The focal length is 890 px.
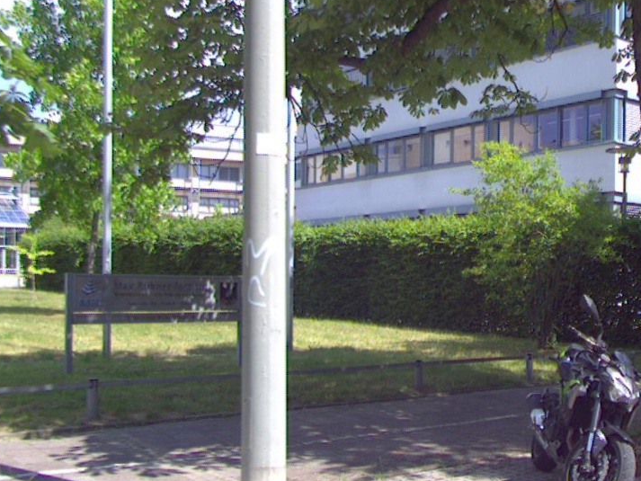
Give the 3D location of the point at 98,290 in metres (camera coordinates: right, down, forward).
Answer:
(-3.00, 0.67, 12.64)

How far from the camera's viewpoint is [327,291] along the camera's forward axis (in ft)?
90.6

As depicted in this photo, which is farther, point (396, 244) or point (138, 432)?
point (396, 244)

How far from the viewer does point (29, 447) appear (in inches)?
326

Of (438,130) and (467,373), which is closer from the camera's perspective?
(467,373)

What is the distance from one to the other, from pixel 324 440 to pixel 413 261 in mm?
15718

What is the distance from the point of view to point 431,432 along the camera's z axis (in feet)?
29.6

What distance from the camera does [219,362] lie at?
14803mm

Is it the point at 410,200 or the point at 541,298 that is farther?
the point at 410,200

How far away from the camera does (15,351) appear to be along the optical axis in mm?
17026

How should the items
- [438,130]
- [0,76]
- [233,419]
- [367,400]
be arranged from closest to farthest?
[0,76], [233,419], [367,400], [438,130]

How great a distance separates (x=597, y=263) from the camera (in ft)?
62.7

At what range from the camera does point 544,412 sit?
6.85m

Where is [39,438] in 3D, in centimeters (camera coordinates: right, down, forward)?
(-256, 177, 849)

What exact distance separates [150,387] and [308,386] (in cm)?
257

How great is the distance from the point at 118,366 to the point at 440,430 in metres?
6.59

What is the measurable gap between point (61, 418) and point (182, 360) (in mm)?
6102

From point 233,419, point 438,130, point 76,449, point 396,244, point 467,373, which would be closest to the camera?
point 76,449

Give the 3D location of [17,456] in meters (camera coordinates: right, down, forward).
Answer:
(-2.57, 1.79, 7.89)

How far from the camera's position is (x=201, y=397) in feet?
34.6

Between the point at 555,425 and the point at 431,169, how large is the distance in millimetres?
27238

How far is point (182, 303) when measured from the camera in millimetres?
13295

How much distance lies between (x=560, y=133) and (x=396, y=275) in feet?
24.9
